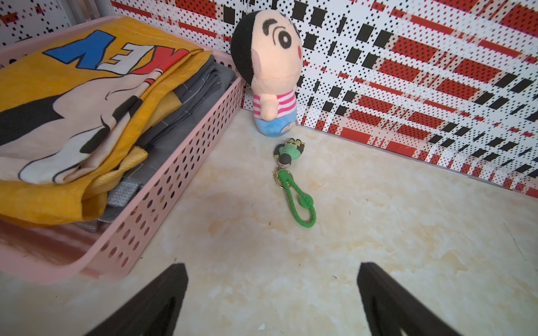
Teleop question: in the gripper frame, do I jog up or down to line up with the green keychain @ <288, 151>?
To aim directly at the green keychain @ <288, 151>, the end effector must shift, in its own frame, down.

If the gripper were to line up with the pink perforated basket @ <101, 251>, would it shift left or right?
I'd say left.

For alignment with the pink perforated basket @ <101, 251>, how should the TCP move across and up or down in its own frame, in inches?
The gripper should go 4.9 inches left and 1.0 inches down.

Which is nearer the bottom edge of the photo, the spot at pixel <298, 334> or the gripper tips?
The spot at pixel <298, 334> is nearer the bottom of the photo than the gripper tips.

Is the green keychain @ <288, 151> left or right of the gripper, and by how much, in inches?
1.1 inches right or so.

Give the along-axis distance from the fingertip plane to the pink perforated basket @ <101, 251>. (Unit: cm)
About 3.4 centimeters, forward only.

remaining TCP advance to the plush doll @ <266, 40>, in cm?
Roughly 21.7 centimeters ahead of the tips.

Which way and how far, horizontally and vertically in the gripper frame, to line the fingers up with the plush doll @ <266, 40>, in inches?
To center the plush doll @ <266, 40> on the tool axis, the gripper moves 0.3 inches left and 4.4 inches up.

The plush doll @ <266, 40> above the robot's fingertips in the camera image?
Yes.

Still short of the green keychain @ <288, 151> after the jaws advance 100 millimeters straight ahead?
yes

